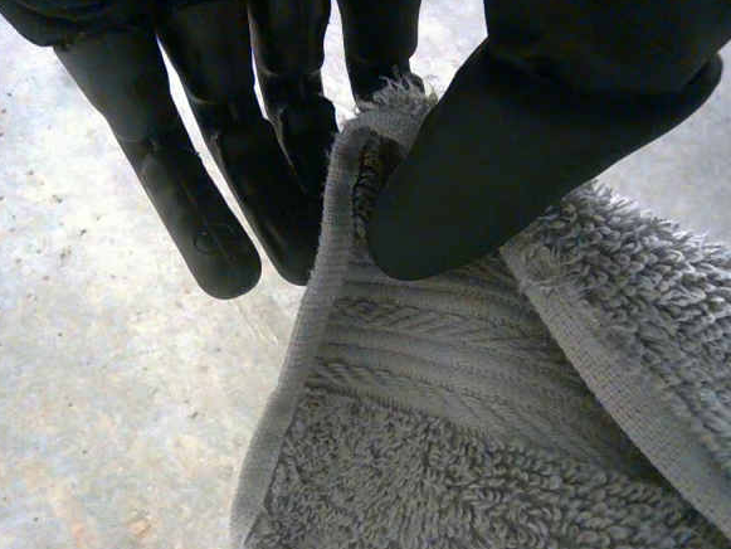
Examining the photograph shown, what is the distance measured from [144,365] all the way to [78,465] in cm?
13.7

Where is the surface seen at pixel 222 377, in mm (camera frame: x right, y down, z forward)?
(-194, 139, 661)

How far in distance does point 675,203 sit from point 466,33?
56.5 cm

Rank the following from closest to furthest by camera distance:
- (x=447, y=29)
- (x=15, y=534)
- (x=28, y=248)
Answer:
(x=15, y=534) < (x=28, y=248) < (x=447, y=29)

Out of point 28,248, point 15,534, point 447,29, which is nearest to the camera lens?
point 15,534

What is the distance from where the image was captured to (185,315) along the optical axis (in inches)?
26.72

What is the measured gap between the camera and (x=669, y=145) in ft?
3.586

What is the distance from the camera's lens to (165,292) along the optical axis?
0.683m

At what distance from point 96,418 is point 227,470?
175mm

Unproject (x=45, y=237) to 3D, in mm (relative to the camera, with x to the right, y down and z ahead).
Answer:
(-437, -51, 667)

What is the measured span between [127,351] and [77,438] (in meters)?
0.118

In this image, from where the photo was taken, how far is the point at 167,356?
2.139 ft

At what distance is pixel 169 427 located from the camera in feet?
2.036

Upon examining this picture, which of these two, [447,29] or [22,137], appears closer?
[22,137]

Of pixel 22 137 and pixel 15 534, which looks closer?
pixel 15 534

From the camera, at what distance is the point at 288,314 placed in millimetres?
721

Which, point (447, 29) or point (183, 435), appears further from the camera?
point (447, 29)

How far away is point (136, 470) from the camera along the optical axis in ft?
1.947

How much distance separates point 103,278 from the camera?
667mm

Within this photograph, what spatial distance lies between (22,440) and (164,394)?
0.540 ft

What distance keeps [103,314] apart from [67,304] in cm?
4.8

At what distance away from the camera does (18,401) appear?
587mm

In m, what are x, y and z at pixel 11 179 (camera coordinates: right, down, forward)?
(-0.493, -0.133, 0.682)
